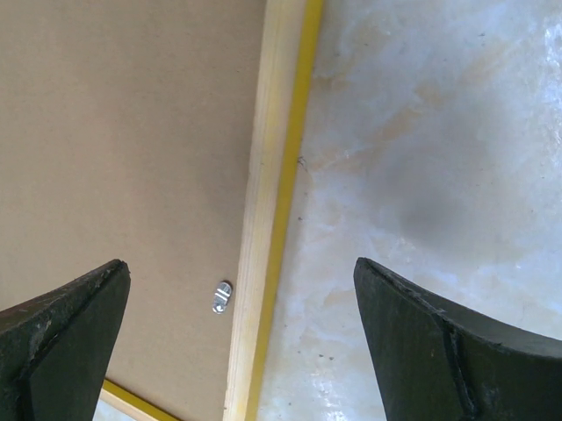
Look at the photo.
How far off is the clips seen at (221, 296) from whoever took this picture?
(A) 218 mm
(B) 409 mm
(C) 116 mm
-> A
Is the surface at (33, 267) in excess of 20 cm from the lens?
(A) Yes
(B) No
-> A
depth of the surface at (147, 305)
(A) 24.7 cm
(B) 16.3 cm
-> A
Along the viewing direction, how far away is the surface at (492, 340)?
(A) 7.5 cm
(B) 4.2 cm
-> A
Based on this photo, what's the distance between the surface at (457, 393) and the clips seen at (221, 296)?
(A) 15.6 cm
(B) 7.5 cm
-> A
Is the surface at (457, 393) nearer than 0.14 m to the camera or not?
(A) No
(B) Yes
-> B
